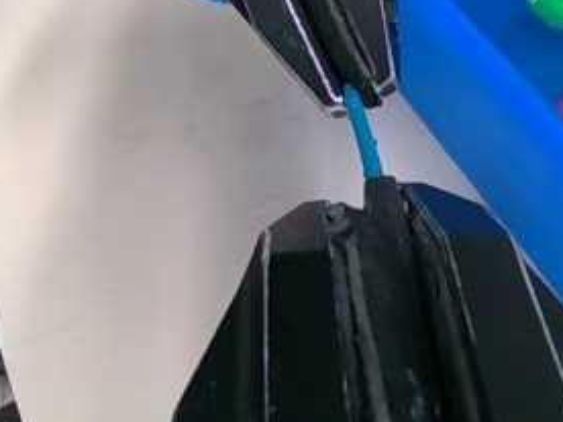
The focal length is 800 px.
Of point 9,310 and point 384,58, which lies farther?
point 9,310

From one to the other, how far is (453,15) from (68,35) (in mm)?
222

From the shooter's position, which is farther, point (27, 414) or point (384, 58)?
point (27, 414)

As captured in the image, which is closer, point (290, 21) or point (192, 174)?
point (290, 21)

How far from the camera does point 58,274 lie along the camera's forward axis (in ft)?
0.981

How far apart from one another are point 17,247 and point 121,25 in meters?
0.123

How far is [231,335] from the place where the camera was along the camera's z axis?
0.069m

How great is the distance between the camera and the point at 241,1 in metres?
0.121

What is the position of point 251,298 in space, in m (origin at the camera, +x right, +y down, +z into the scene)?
(-0.003, 0.008, 0.071)

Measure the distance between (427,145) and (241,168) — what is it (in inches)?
2.82

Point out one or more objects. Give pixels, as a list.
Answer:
- net (360, 131)

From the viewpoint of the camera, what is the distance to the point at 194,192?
307 mm

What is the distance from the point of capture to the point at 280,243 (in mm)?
77

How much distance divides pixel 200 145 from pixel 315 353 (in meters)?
0.260

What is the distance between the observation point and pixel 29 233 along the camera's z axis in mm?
313

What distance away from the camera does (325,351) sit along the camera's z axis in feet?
0.213

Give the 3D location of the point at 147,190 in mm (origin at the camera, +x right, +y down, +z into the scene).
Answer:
(-52, -8, 313)

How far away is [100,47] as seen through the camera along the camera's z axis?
0.369 m
